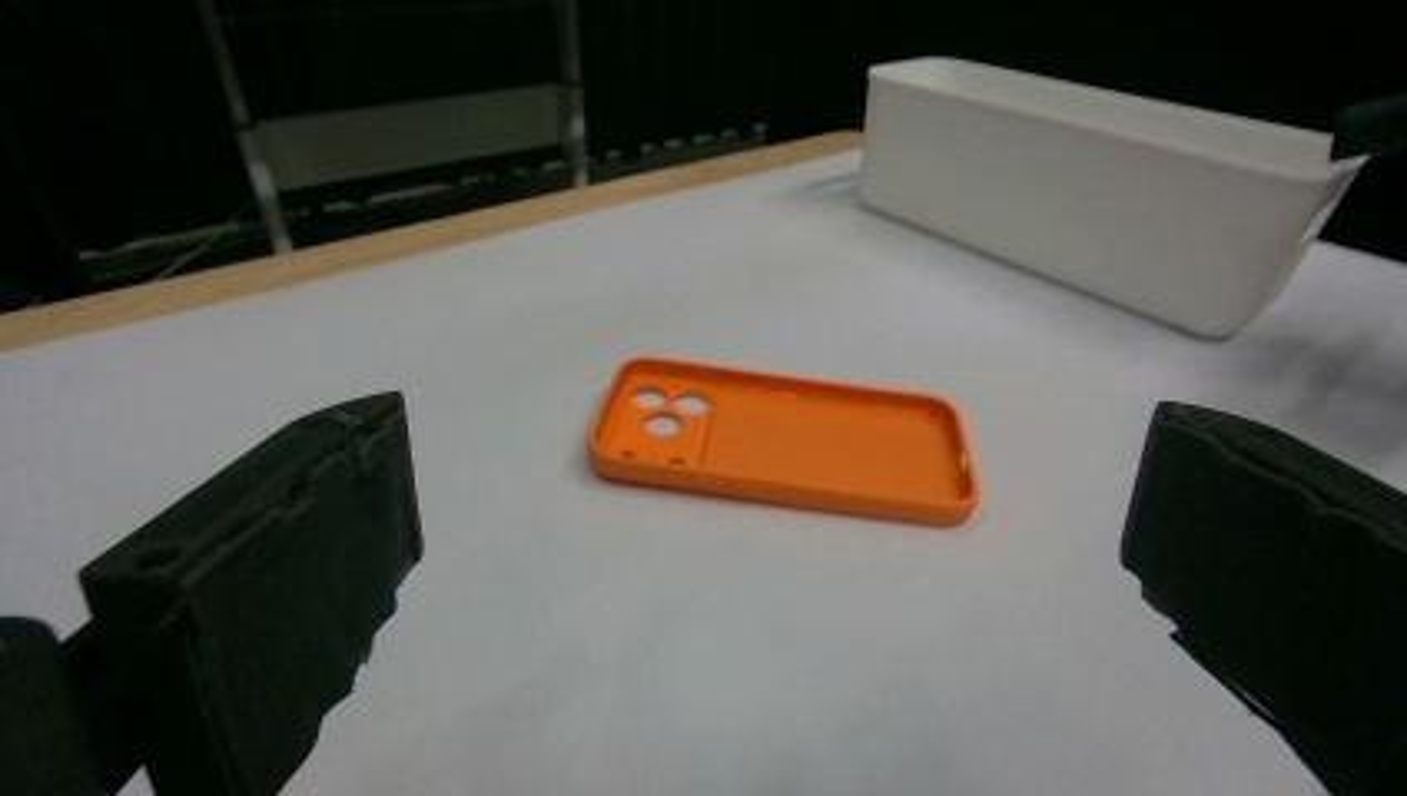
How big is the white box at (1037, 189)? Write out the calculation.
Physical size ≈ 26.1 cm
Edge pixels: (864, 154), (1310, 244)
Apparent size = √((1310 − 864)² + (244 − 154)²) = 455 px
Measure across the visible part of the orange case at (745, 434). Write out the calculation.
Physical size ≈ 15.7 cm
Edge pixels: (600, 414), (971, 466)
Apparent size = √((971 − 600)² + (466 − 414)²) = 375 px
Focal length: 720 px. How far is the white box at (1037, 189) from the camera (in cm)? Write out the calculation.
Distance = focal length × physical size ÷ apparent size = 720 × 26.1 ÷ 455 = 41.3 cm
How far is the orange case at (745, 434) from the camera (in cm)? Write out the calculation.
Distance = focal length × physical size ÷ apparent size = 720 × 15.7 ÷ 375 = 30.1 cm
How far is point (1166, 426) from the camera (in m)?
0.081
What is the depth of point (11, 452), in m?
0.285
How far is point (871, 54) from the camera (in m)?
1.375
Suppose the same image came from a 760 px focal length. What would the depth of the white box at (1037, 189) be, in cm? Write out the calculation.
Distance = focal length × physical size ÷ apparent size = 760 × 26.1 ÷ 455 = 43.6 cm
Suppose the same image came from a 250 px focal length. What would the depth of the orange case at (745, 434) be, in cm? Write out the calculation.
Distance = focal length × physical size ÷ apparent size = 250 × 15.7 ÷ 375 = 10.5 cm
